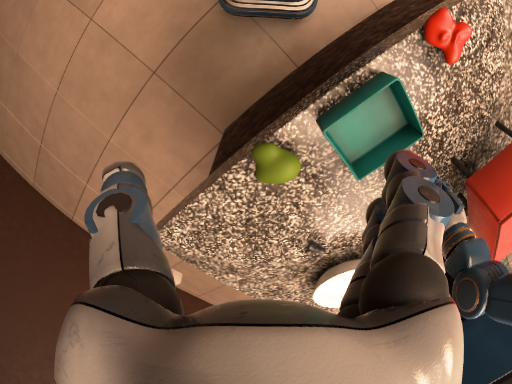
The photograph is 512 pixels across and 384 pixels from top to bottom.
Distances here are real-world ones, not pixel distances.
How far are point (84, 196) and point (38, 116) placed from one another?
0.852 metres

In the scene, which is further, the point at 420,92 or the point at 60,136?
the point at 60,136

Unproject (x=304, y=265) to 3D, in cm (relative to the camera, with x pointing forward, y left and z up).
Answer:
(67.2, -14.7, -22.2)

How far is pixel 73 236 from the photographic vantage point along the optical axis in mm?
1894

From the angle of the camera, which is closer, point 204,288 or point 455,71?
point 455,71

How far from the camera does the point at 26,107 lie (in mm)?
1176

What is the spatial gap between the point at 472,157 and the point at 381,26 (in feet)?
2.032

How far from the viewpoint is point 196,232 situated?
1.935 feet

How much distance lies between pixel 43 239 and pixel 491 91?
301.7 cm

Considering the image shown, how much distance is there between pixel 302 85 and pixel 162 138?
98.7 centimetres

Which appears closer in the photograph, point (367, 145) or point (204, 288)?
point (367, 145)

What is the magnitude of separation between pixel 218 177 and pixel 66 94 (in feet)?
5.194

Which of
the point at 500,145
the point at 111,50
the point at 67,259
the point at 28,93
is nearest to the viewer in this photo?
the point at 500,145

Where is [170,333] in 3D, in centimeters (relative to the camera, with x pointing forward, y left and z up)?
(3.4, 1.5, -2.5)

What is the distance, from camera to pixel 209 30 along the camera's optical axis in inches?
39.84

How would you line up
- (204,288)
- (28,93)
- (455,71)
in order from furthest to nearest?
(204,288) > (28,93) > (455,71)

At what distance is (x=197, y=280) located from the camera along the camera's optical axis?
2.476m

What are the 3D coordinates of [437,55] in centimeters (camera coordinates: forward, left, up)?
(29.2, -34.3, 25.8)

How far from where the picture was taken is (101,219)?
69 millimetres

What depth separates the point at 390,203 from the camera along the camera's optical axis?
0.271ft

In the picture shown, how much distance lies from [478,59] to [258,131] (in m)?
0.730

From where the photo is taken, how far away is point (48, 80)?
3.545 feet

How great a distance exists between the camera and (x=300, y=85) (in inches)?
33.29
